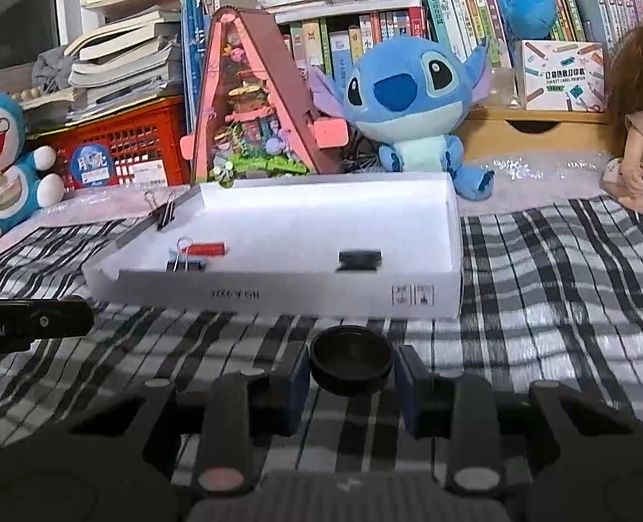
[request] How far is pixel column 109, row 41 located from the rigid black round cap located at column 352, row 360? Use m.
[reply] 0.633 meters.
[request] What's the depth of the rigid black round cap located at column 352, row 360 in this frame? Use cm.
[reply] 15.0 centimeters.
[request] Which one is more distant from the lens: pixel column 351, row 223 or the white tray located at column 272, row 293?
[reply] Pixel column 351, row 223.
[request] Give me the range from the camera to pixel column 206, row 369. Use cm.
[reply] 25.6 centimeters.
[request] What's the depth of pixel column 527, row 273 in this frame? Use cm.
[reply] 29.7 centimeters.
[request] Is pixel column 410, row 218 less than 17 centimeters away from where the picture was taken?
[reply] No.
